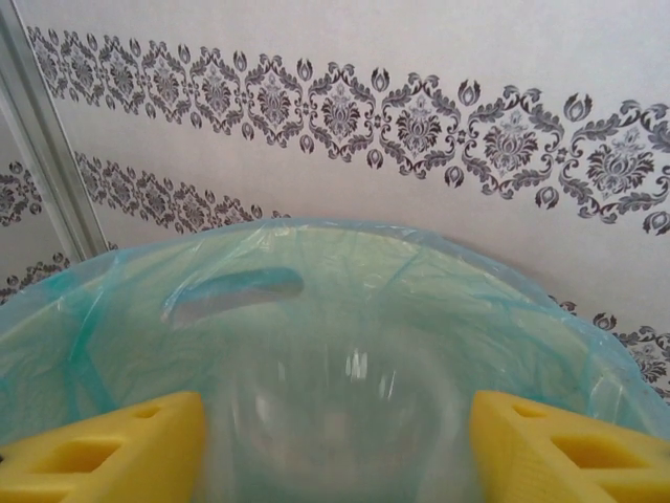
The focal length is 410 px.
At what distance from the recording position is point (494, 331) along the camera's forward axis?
0.684 ft

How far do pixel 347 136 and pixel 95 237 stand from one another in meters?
0.44

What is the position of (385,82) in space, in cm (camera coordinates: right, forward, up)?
(3.3, 27.2, 11.5)

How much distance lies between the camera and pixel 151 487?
0.07m

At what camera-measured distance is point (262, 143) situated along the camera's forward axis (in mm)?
350

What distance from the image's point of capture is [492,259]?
297mm

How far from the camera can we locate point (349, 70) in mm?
281

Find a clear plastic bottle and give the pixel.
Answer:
(335, 409)

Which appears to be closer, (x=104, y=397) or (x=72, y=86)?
(x=104, y=397)

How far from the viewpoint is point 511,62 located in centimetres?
23.1

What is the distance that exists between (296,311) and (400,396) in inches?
3.41

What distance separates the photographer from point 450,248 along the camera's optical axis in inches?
9.03

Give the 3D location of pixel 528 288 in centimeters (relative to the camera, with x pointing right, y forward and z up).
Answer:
(9.4, 20.1, -1.6)

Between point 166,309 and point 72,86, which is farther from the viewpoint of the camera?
point 72,86

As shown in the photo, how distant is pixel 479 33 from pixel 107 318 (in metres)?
0.25

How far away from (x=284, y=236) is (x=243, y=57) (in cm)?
16.4

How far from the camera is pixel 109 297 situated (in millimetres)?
206

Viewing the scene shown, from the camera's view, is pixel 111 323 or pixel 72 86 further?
pixel 72 86
